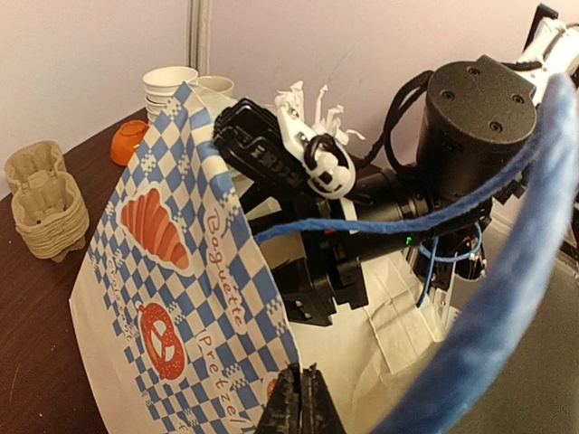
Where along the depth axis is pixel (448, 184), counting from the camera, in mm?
157mm
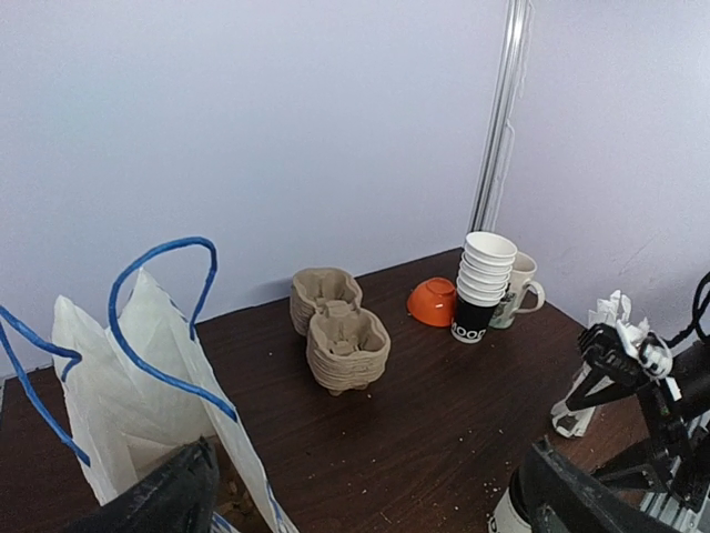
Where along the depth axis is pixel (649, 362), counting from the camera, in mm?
200mm
